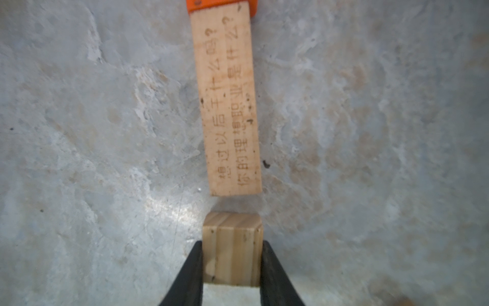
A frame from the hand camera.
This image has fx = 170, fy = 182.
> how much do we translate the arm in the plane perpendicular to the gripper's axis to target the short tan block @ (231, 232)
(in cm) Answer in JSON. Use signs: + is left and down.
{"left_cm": 0.1, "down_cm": -1.9}
